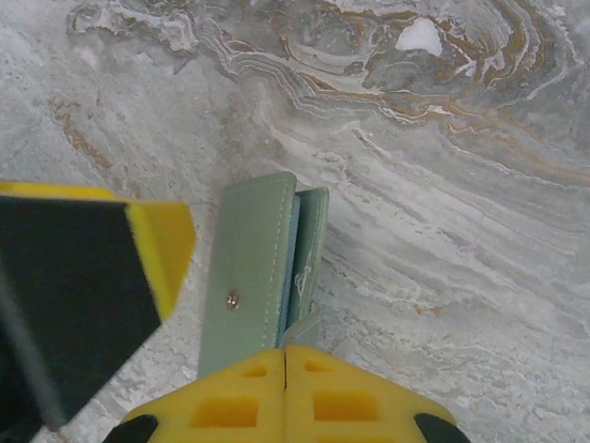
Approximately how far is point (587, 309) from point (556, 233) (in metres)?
0.032

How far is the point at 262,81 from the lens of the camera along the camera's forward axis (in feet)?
0.725

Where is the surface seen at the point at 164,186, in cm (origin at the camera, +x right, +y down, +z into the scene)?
(-7.4, -2.0, 23.3)

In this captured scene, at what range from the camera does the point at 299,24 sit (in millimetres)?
218

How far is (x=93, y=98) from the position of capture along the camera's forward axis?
0.832 feet

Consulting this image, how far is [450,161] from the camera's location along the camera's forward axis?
19.0 cm

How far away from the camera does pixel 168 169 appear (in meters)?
0.233

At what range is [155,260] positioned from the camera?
0.113 metres

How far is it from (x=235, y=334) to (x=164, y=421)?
0.096 m

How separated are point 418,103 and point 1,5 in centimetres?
30.0

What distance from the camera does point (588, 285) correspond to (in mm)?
171

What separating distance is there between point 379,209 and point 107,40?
200 mm

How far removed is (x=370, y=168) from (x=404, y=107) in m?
0.033

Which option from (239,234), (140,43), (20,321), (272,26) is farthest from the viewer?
(140,43)

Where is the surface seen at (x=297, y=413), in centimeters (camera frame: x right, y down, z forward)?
(0.0, 3.0, 6.5)

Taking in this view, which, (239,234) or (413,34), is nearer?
(239,234)

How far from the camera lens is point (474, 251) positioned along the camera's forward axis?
0.603ft

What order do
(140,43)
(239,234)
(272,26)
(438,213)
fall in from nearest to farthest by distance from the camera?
(239,234) → (438,213) → (272,26) → (140,43)

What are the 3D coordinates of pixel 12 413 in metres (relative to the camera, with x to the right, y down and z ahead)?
(-0.069, 0.047, 0.100)

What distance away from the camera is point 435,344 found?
0.185 metres

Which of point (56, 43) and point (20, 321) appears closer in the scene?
point (20, 321)

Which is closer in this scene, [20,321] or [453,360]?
[20,321]

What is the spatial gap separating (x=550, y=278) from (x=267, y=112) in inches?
5.94
